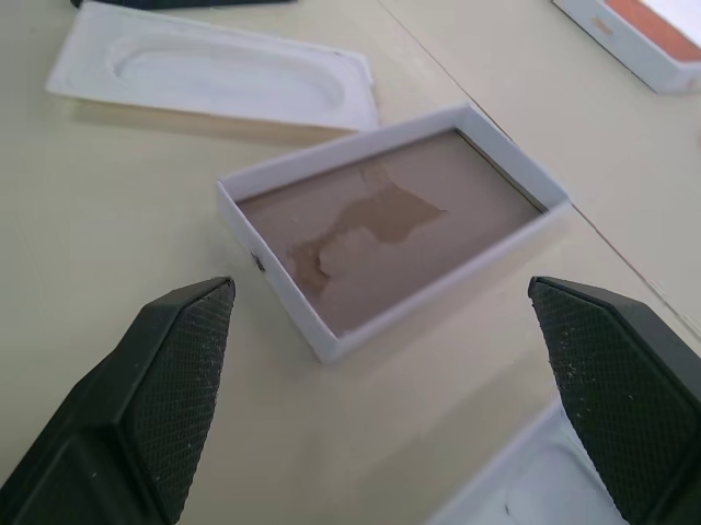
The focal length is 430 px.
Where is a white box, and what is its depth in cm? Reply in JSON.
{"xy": [276, 174], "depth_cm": 21.5}
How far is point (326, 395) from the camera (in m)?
0.169
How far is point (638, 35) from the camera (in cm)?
43.5
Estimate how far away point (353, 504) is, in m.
0.151
